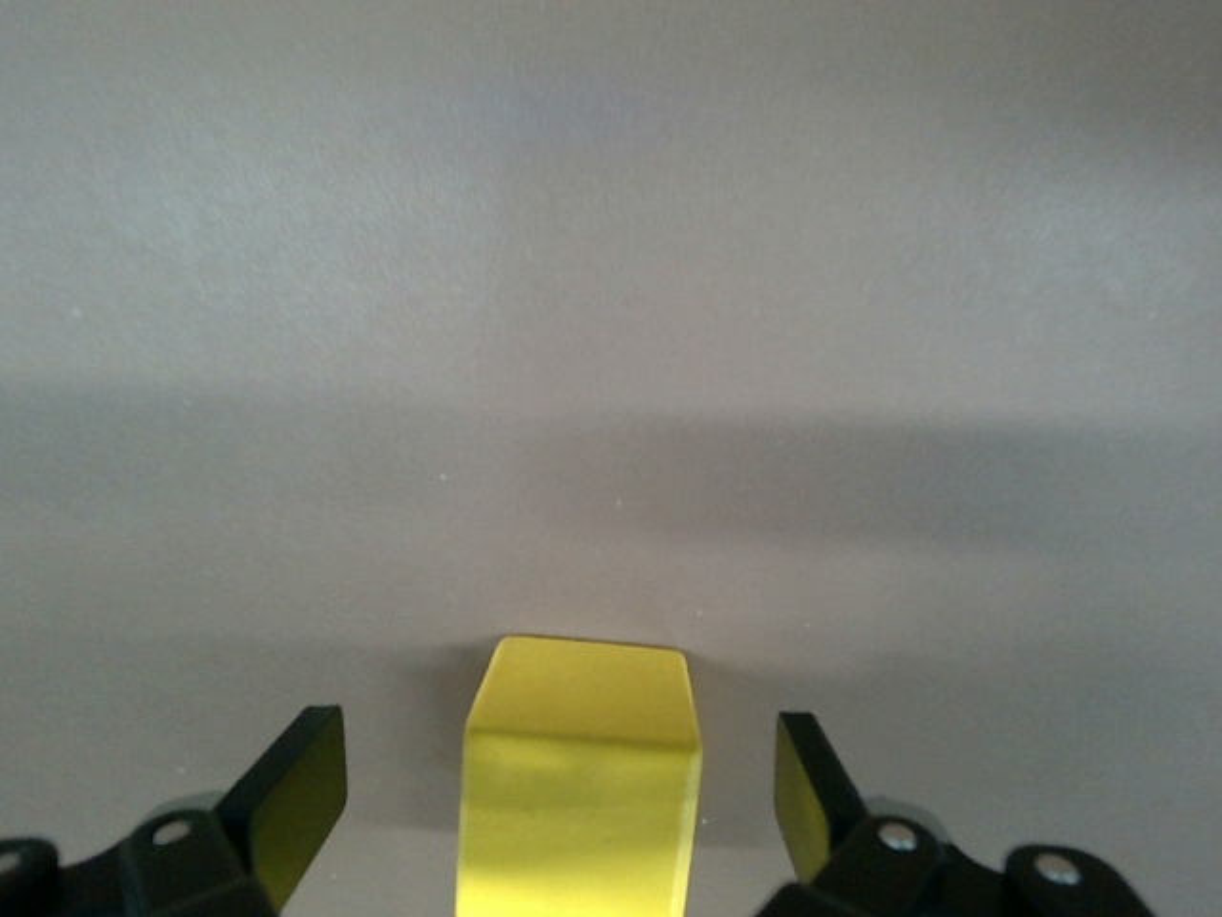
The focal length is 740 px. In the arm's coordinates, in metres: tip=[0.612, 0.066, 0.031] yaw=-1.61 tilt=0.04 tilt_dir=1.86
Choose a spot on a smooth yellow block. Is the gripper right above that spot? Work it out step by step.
Smooth yellow block: at (583, 734)
Going straight down, the gripper lands at: (567, 730)
Offset right in the image: about 0.005 m
Offset up in the image: about 0.004 m
Image right, in the arm's axes = (cos(yaw), sin(yaw)) = (cos(-1.61), sin(-1.61)) = (-0.039, -0.999)
Image up, in the arm's axes = (-sin(yaw), cos(yaw)) = (0.999, -0.039)
Move = offset right * image right + offset up * image up = 0.005 * (-0.039, -0.999) + 0.004 * (0.999, -0.039) = (0.004, -0.005) m
Goal = tip + move = (0.612, 0.066) + (0.004, -0.005) = (0.616, 0.061) m
Length of the move = sqrt(0.004^2 + (-0.005)^2) = 0.006 m
Lined up (within 0.02 m)? 0.006 < 0.02, so yes
